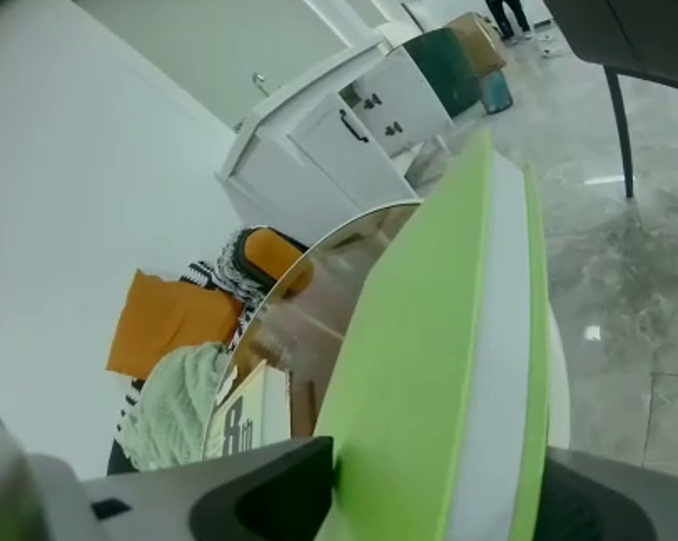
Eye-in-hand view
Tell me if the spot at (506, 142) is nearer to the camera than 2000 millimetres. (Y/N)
Y

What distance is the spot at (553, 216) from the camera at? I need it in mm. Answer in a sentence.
The camera sees the spot at (553, 216) at a depth of 601 millimetres.

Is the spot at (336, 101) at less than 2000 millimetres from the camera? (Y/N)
Y

